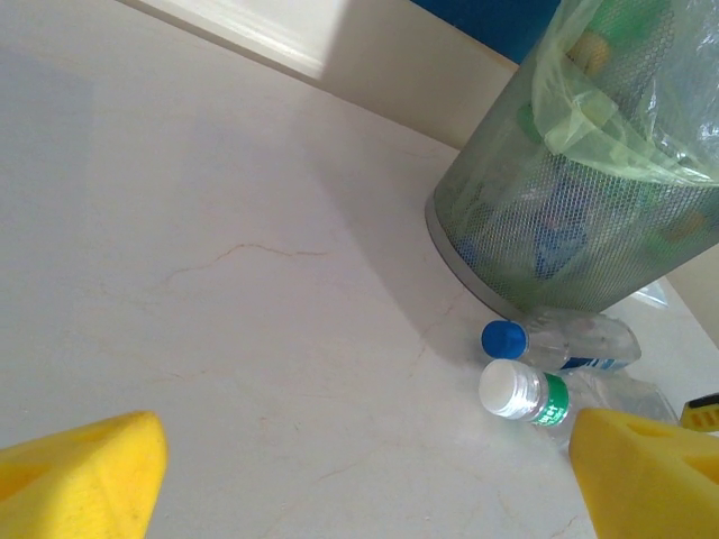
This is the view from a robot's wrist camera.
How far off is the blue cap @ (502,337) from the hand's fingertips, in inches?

Something like 11 in.

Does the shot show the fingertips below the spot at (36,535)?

No.

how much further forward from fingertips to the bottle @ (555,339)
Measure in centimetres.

It's 23 cm.

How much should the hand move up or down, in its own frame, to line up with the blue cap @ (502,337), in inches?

It's 5 in down.

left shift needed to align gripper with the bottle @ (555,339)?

No.

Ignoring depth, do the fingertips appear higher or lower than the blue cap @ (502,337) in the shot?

In the shot, the fingertips appear lower than the blue cap @ (502,337).

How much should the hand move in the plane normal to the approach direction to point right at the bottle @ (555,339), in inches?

It's 6 in right and 5 in down in the gripper's frame.

